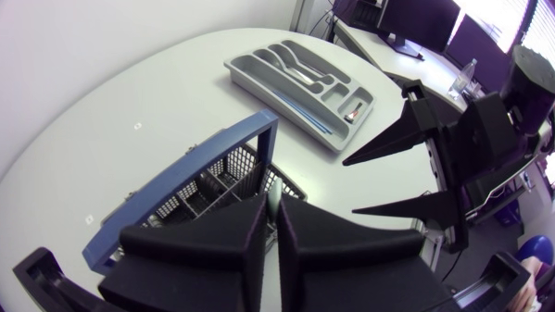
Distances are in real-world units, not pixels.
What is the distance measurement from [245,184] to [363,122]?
40.6cm

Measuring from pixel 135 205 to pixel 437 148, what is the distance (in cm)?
23.1

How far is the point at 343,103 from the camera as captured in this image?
1.669ft

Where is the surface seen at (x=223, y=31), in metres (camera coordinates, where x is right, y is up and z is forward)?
(-0.214, 0.498, 0.713)

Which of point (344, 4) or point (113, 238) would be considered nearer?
point (113, 238)

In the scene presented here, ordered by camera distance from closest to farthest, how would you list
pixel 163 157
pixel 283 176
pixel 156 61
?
pixel 283 176 < pixel 163 157 < pixel 156 61

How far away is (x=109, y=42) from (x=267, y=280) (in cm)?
70.7

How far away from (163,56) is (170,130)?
33.4 cm

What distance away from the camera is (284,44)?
24.72 inches

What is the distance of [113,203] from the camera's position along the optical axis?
0.961 ft

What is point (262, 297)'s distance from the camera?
0.27 metres

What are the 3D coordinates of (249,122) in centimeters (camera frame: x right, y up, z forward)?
(-2.3, 2.8, 17.5)

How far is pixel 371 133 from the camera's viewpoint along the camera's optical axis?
0.52 metres

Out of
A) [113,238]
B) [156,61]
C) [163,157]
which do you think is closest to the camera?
[113,238]

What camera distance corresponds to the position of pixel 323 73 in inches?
24.55

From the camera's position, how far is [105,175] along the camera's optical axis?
315 millimetres

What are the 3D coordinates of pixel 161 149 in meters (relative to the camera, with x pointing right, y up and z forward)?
(-0.233, 0.010, 0.378)

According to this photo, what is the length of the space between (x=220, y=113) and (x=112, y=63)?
414 mm

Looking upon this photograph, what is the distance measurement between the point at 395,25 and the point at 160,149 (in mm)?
1253

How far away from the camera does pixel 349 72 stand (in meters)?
0.69

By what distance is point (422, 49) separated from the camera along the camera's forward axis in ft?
4.31

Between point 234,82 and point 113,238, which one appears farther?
point 234,82

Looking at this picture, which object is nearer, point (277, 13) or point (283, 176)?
point (283, 176)
